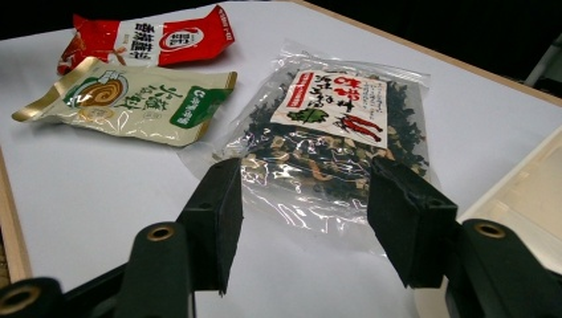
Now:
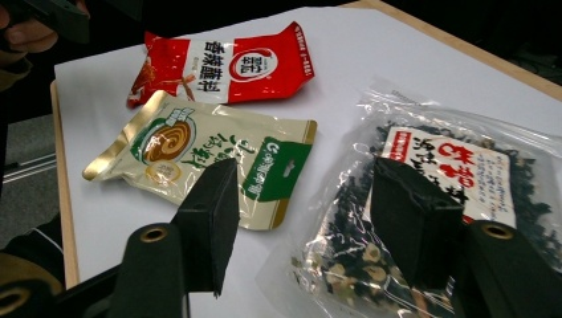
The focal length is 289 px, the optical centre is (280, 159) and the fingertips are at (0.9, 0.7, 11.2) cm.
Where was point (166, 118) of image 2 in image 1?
[98, 77]
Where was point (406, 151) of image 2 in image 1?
[308, 83]
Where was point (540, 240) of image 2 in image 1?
[406, 128]
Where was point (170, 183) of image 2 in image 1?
[103, 120]
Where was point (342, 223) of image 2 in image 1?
[255, 128]
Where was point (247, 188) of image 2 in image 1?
[176, 120]
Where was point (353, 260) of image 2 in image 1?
[263, 150]
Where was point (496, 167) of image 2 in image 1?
[377, 89]
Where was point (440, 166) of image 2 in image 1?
[335, 89]
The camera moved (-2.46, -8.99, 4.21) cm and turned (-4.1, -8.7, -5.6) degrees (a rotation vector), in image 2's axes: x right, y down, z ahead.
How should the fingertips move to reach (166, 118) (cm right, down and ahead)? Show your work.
Match in image 1: (98, 77)
Lens distortion: small
Without the rotation = (98, 77) rotated by (4.1, 8.7, 5.6) degrees = (160, 47)
Shift in y = 47 - 118 = -71 px
Pixels from centre = 47 - 159 = -112 px
Depth = (focal length * move down - pixels from centre * move ahead) / shift = (289 * (-8.99) - (-112) * 4.21) / (-71) = (-2598.11 - (-471.52)) / (-71) = -2126.59 / (-71) = 30.0 cm
Right of the camera = (x - centre x) * depth / focal length = (166 - 280) * 30.0 / 289 = -11.8 cm
Down from the camera = (y - centre y) * depth / focal length = (118 - 159) * 30.0 / 289 = -4.3 cm
From the fingertips = (right, down, depth) - fingertips = (-11.8, -4.3, 30.0) - (0.9, 0.7, 11.2) = (-12.7, -5.0, 18.8) cm
Between the fingers? no
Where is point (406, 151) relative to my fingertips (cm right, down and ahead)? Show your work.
Match in image 1: (308, 83)
Lens distortion: small
Without the rotation = (308, 83) rotated by (4.1, 8.7, 5.6) degrees = (363, 63)
Shift in y = 63 - 151 = -88 px
Pixels from centre = 63 - 159 = -96 px
Depth = (focal length * move down - pixels from centre * move ahead) / shift = (289 * (-8.99) - (-96) * 4.21) / (-88) = (-2598.11 - (-404.16)) / (-88) = -2193.95 / (-88) = 24.9 cm
Right of the camera = (x - centre x) * depth / focal length = (406 - 280) * 24.9 / 289 = 10.9 cm
Down from the camera = (y - centre y) * depth / focal length = (151 - 159) * 24.9 / 289 = -0.7 cm
From the fingertips = (right, down, depth) - fingertips = (10.9, -0.7, 24.9) - (0.9, 0.7, 11.2) = (10.0, -1.4, 13.7) cm
Between the fingers? no
